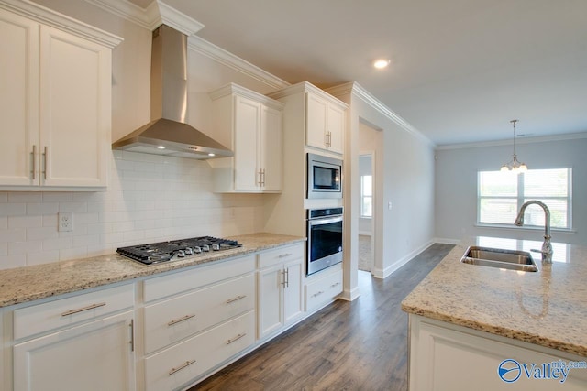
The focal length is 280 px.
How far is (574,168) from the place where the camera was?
593 centimetres

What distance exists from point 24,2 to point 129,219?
1.36 m

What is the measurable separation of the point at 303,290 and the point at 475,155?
21.4 feet

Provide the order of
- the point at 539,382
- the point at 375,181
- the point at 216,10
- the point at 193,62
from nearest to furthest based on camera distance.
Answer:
the point at 539,382, the point at 216,10, the point at 193,62, the point at 375,181

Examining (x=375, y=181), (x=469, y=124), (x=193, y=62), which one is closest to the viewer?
(x=193, y=62)

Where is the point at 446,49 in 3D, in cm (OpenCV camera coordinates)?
(144, -138, 260)

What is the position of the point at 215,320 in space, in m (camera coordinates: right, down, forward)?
(-0.56, 0.90, 1.97)

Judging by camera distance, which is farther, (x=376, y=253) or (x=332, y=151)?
(x=376, y=253)

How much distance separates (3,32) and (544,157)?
8.61 m

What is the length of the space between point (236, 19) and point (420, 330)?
2.43 meters

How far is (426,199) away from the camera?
6.73 metres

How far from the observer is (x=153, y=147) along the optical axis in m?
1.94

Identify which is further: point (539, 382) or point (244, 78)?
point (244, 78)

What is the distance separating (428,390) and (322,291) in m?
1.99

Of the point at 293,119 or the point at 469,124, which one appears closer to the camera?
the point at 293,119

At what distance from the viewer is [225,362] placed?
83.7 inches

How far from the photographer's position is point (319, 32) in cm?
235

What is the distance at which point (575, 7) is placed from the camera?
1989 millimetres

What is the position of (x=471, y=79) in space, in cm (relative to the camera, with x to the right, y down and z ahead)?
(209, -137, 323)

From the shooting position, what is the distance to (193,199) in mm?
2492

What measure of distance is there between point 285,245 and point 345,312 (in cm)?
123

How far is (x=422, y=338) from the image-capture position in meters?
1.12

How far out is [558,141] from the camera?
609 cm
